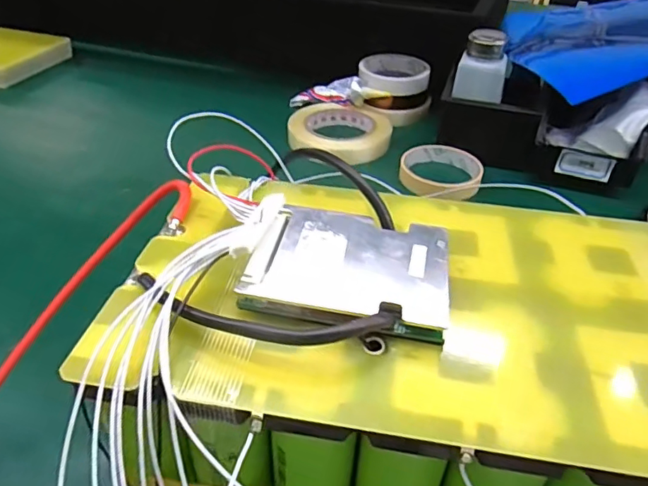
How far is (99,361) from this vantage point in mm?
175

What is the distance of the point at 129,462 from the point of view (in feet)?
0.564

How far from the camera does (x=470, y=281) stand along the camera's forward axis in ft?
0.720

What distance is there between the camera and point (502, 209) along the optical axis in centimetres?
26.5

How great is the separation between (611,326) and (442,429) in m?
0.087

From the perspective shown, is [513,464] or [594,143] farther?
[594,143]

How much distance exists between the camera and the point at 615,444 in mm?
164

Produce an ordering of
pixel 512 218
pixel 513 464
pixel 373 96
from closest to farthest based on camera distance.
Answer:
pixel 513 464 < pixel 512 218 < pixel 373 96

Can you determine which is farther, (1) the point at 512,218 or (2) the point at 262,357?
(1) the point at 512,218

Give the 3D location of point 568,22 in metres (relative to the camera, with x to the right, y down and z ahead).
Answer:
(0.307, -0.277, 0.635)

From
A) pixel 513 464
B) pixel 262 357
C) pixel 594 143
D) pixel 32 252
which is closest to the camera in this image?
pixel 513 464

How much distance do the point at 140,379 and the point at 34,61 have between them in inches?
29.44

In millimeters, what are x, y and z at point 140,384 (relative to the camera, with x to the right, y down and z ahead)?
(-62, 48, 175)

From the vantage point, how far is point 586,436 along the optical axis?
6.55 inches

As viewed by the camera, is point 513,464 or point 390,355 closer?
point 513,464

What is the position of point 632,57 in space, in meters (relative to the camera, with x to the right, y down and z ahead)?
(0.318, -0.192, 0.524)

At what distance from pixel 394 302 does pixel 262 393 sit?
0.192 feet

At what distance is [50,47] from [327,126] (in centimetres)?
46.2

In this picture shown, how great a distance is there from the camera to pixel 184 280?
0.635ft

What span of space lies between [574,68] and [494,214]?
0.384 m

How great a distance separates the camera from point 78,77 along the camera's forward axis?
802 mm

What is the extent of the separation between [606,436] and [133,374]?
156 mm

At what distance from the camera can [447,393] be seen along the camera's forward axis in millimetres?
177
